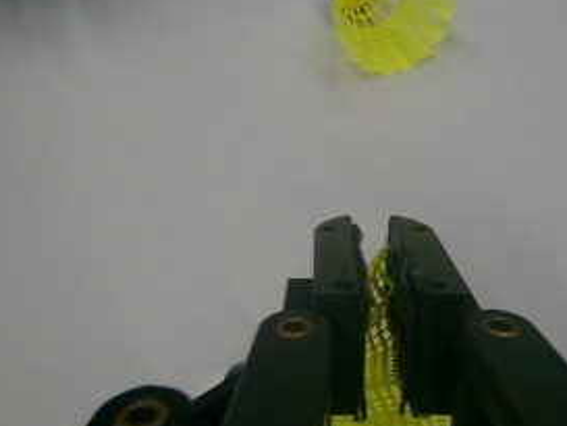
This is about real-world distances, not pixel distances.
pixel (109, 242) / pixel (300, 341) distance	149 millimetres
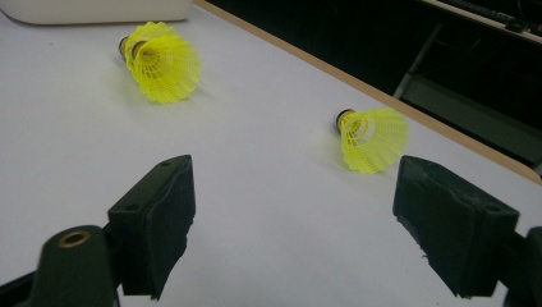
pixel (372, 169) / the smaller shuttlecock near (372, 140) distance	33 millimetres
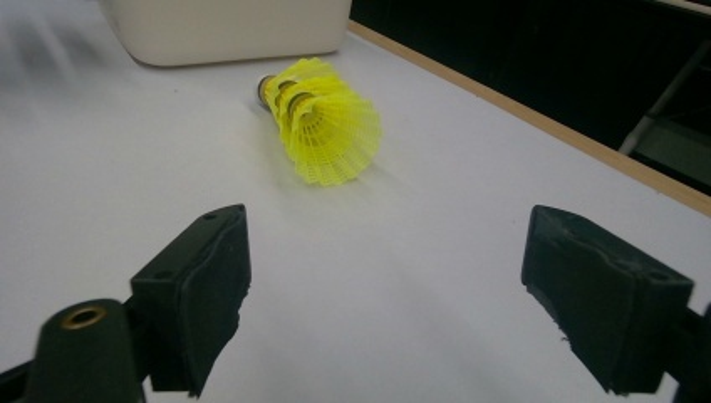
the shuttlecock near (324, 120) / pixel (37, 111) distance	210 millimetres
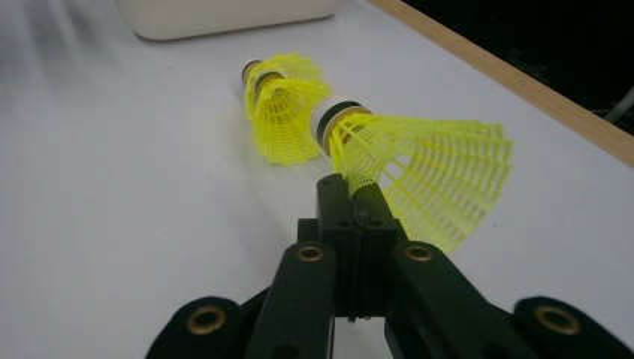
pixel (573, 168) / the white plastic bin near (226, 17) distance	350 millimetres
